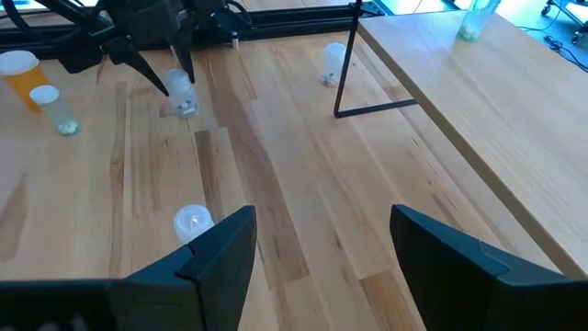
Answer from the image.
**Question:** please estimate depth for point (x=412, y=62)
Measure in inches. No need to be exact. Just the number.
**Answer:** 11

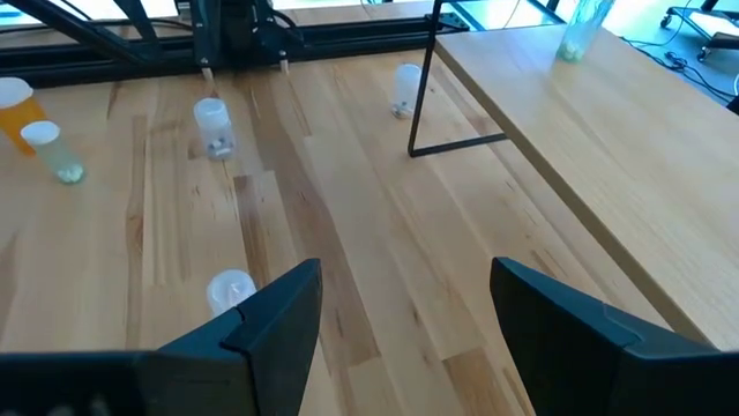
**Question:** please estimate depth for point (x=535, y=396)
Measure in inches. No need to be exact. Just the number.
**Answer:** 3

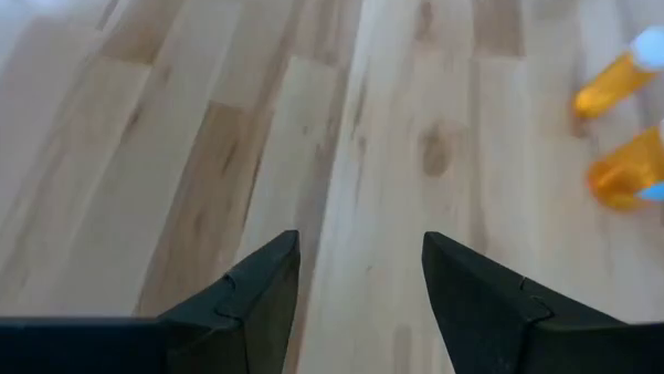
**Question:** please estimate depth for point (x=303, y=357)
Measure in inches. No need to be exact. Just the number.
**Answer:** 7

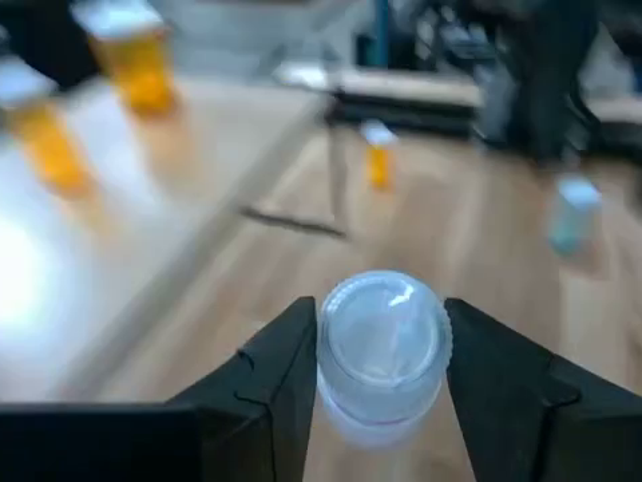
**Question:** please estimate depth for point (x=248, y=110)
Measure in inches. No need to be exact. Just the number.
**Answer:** 13

